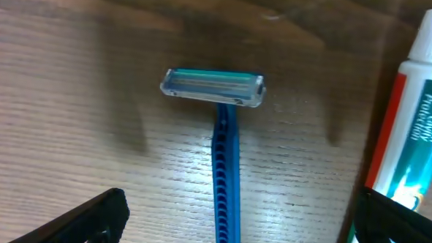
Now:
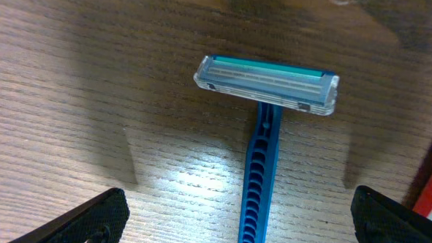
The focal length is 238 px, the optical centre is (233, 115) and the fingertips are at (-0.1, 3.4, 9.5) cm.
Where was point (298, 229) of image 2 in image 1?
[270, 213]
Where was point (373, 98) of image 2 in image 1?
[313, 92]
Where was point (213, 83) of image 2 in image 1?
[175, 90]
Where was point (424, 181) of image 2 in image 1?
[369, 161]
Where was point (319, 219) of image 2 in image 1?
[286, 202]
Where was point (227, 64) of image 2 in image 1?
[184, 74]
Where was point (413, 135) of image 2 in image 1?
[352, 121]
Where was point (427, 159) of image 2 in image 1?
[368, 142]
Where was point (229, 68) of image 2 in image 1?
[185, 77]
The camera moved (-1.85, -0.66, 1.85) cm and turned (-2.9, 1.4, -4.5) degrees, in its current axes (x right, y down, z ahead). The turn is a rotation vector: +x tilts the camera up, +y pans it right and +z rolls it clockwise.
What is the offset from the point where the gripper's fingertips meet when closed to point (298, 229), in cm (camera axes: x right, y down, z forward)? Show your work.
Match in image 1: (270, 213)
Lens distortion: small
Corrected for the turn = (270, 213) rotated by (2.9, -1.4, 4.5) degrees = (256, 201)
Disparity in x = 256 - 298 = -42 px
Pixels from centre = 256 - 233 = 23 px
Depth = (focal length * move right - pixels from centre * move ahead) / disparity = (238 * (-1.85) - 23 * 1.85) / (-42) = (-440.3 - 42.55) / (-42) = -482.85 / (-42) = 11.5 cm
Right of the camera = (x - centre x) * depth / focal length = (298 - 233) * 11.5 / 238 = 3.1 cm
Down from the camera = (y - centre y) * depth / focal length = (229 - 115) * 11.5 / 238 = 5.5 cm
From the fingertips = (right, down, depth) - fingertips = (3.1, 5.5, 11.5) - (-0.1, 3.4, 9.5) = (3.2, 2.1, 2.0) cm
Would the fingertips close on that exact spot? no
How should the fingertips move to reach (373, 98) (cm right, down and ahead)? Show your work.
Match in image 1: (313, 92)
Lens distortion: small
Corrected for the turn = (313, 92) rotated by (2.9, -1.4, 4.5) degrees = (309, 86)
Disparity in x = 309 - 373 = -64 px
Pixels from centre = 309 - 233 = 76 px
Depth = (focal length * move right - pixels from centre * move ahead) / disparity = (238 * (-1.85) - 76 * 1.85) / (-64) = (-440.3 - 140.6) / (-64) = -580.9 / (-64) = 9.1 cm
Right of the camera = (x - centre x) * depth / focal length = (373 - 233) * 9.1 / 238 = 5.4 cm
Down from the camera = (y - centre y) * depth / focal length = (98 - 115) * 9.1 / 238 = -0.6 cm
From the fingertips = (right, down, depth) - fingertips = (5.4, -0.6, 9.1) - (-0.1, 3.4, 9.5) = (5.5, -4.0, -0.4) cm
Would the fingertips close on that exact spot? no
